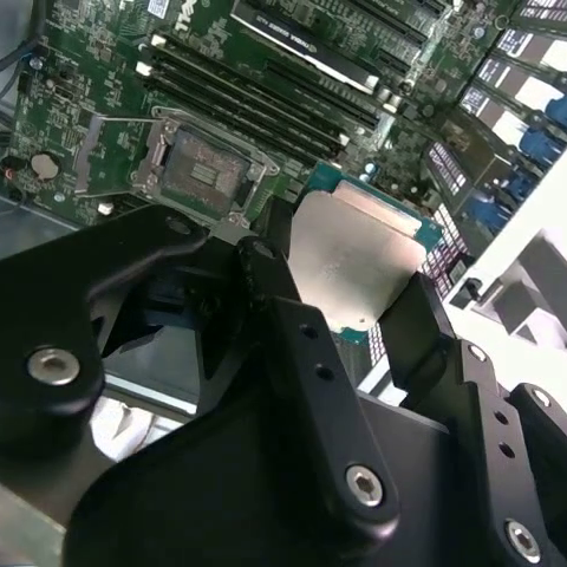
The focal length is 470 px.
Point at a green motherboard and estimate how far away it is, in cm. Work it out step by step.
Pixel: (200, 106)
Edges: (17, 112), (449, 112)
Size in pixels = 449 - 17 = 432 px
Physical size ≈ 32.2 cm
Depth = focal length × physical size / size in pixels = 470 × 32.2 / 432 = 35.0 cm
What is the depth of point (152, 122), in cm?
34.2
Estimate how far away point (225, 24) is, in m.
0.314
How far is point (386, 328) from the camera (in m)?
0.150
